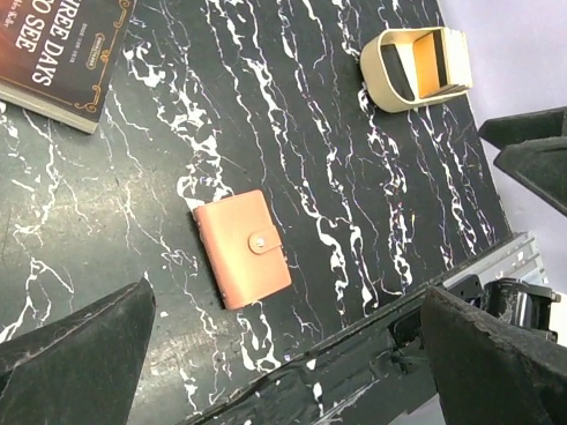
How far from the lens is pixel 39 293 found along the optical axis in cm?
35.9

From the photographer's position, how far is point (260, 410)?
445 millimetres

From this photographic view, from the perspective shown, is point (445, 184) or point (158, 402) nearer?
point (158, 402)

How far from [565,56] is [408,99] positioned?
0.25 m

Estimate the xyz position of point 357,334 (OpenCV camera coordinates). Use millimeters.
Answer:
(88, 145, 532)

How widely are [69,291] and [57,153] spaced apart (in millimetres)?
118

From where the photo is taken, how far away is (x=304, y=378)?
1.575ft

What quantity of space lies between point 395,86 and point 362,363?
0.37 meters

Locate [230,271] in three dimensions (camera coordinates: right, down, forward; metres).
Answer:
(-0.050, 0.057, 0.432)

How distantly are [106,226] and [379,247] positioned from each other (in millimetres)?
331

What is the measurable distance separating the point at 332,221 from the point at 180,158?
0.638 feet

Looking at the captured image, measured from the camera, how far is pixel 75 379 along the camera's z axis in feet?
0.32

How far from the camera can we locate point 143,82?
1.451 feet

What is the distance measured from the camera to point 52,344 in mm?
92

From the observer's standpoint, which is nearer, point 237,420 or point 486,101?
point 237,420

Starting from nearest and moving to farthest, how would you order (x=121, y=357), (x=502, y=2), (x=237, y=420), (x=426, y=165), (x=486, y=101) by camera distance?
1. (x=121, y=357)
2. (x=237, y=420)
3. (x=426, y=165)
4. (x=502, y=2)
5. (x=486, y=101)

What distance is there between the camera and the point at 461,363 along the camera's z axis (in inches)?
4.37

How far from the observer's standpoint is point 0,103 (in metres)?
0.37

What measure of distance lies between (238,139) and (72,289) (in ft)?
0.73

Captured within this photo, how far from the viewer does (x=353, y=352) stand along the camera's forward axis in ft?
1.72

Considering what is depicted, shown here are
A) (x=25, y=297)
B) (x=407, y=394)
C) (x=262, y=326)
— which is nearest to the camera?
(x=25, y=297)

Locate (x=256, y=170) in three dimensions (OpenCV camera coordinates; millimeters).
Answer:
(-28, -45, 496)

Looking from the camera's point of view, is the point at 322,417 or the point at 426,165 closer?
the point at 322,417
